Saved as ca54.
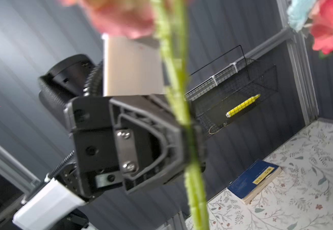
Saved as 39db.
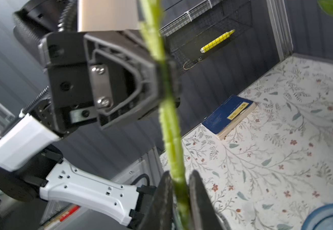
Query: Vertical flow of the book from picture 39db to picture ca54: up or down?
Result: Down
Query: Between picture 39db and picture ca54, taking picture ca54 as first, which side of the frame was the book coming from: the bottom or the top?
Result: The bottom
